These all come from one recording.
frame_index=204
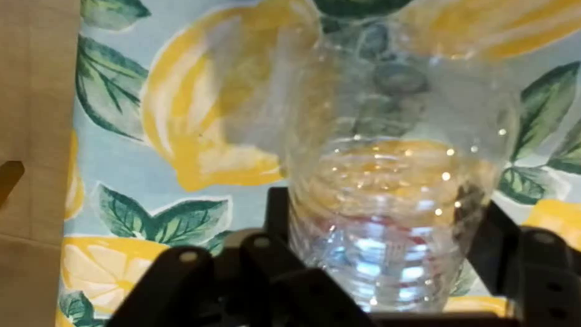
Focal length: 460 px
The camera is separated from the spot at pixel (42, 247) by 138.9 cm.
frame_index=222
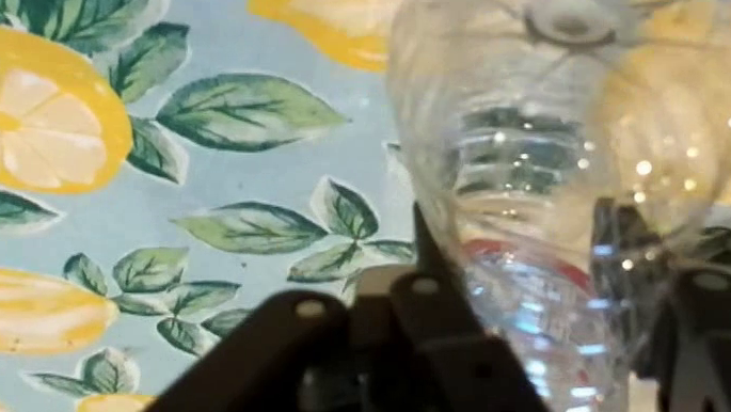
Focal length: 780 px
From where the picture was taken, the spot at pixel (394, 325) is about 12.2 cm away.
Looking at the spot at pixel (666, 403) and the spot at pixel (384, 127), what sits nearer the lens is the spot at pixel (666, 403).
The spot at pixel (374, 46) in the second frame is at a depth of 22.6 cm.
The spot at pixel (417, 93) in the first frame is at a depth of 15.4 cm.
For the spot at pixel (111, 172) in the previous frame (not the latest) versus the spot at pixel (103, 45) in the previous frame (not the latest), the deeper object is the spot at pixel (111, 172) in the previous frame (not the latest).
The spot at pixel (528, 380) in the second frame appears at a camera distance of 9.6 cm.
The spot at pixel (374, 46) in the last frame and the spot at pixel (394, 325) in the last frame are 12.2 cm apart.
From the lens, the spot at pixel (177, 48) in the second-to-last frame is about 15.3 cm away.
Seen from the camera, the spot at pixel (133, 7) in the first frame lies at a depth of 14.4 cm.
